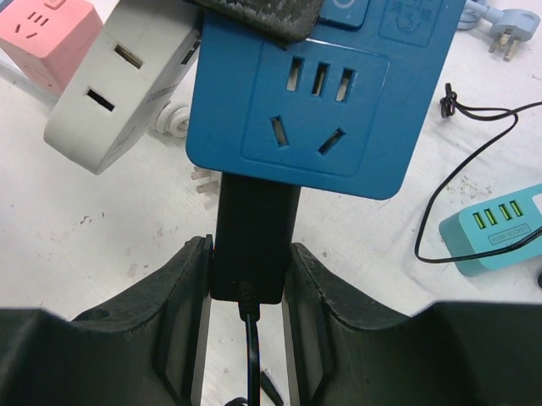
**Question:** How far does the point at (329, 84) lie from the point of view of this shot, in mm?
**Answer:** I'd estimate 90 millimeters.

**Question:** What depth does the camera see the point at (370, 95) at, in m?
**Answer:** Around 0.091 meters.

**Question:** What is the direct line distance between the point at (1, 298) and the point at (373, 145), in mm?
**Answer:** They're about 315 millimeters apart.

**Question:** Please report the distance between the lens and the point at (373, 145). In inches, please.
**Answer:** About 3.8 inches.

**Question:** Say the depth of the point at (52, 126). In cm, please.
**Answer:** Its depth is about 9.1 centimeters.

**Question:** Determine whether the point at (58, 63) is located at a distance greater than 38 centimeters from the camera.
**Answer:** No.

